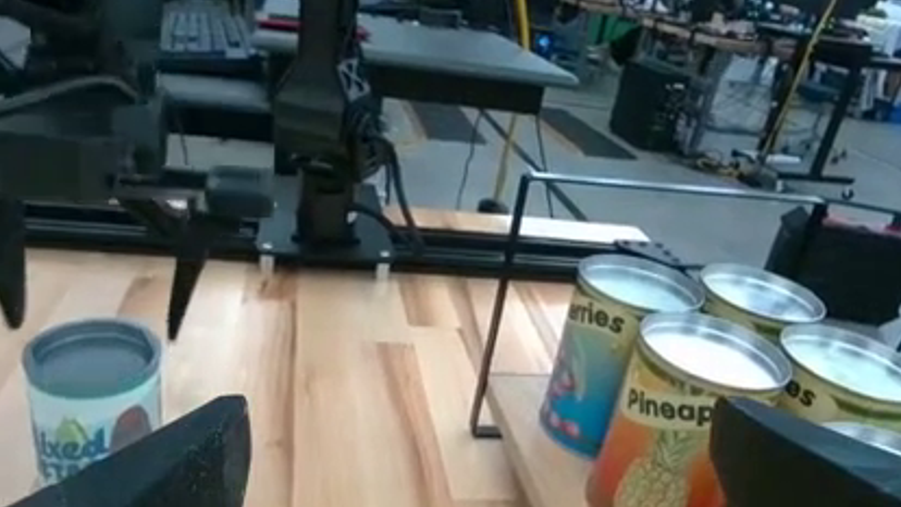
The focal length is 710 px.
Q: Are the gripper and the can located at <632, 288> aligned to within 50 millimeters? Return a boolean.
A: false
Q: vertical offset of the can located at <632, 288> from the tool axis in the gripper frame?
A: down by 69 millimeters
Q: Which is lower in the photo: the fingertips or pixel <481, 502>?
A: pixel <481, 502>
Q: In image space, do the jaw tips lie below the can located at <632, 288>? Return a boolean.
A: true
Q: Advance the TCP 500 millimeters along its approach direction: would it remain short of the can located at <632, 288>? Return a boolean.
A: false
